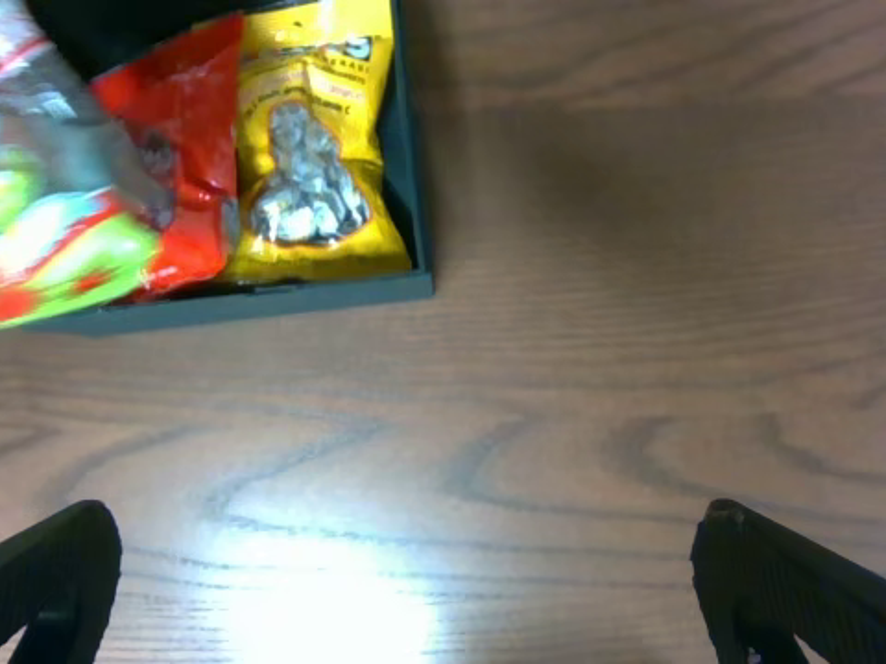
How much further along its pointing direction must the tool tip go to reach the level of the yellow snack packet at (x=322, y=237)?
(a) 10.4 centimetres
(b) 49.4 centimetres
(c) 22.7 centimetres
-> c
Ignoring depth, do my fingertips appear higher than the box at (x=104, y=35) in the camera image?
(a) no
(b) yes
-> a
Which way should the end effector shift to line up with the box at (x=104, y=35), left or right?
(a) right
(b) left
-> b
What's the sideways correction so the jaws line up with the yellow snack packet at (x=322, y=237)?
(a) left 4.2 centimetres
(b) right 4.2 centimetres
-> a
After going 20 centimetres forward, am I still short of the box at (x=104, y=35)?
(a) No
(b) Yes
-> b
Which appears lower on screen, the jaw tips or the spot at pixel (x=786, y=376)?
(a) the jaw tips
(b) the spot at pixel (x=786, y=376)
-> a
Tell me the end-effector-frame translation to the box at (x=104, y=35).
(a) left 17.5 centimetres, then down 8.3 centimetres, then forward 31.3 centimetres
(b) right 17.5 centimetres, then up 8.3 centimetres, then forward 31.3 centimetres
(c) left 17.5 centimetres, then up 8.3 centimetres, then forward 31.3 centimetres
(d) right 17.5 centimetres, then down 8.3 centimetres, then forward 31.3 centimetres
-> c
